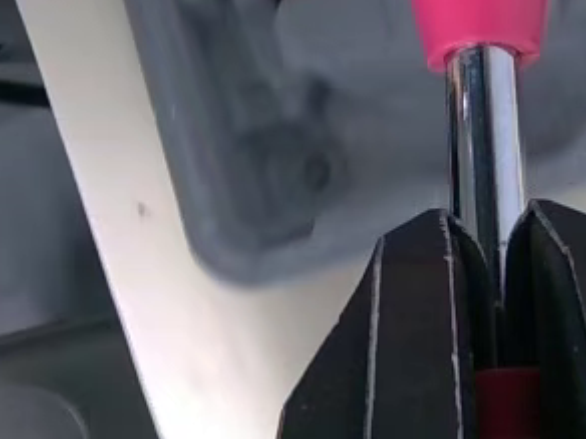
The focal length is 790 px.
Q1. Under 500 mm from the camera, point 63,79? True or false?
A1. true

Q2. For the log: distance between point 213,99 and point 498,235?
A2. 105 mm

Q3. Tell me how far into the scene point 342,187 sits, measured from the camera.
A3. 176 mm

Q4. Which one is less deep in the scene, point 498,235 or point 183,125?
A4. point 498,235

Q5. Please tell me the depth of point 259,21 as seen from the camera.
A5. 182 mm

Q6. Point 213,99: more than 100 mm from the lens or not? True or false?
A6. true

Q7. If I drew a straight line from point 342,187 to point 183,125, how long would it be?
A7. 38 mm

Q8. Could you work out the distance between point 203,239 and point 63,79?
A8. 61 mm

